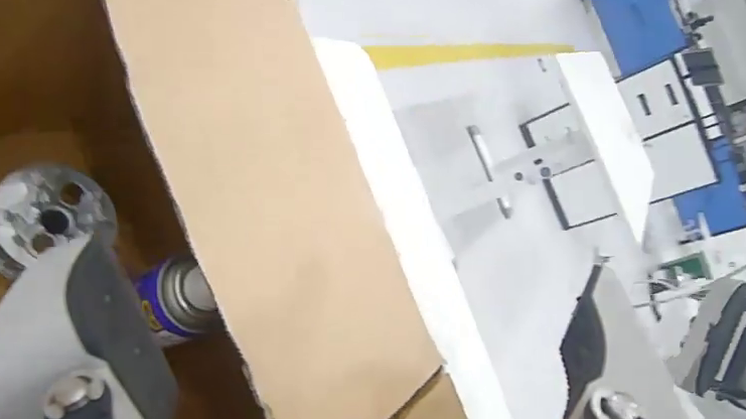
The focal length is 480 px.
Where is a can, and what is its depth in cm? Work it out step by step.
Location: (179, 307)
Edge pixels: (159, 262), (194, 337)
Size in pixels = √((194 − 159)² + (337 − 262)²) = 83 px
Actual size ≈ 4.1 cm
Depth = focal length × actual size ÷ size in pixels = 480 × 4.1 ÷ 83 = 23.7 cm
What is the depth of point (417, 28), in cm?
222.7
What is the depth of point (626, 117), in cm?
185.5
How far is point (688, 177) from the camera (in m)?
2.499
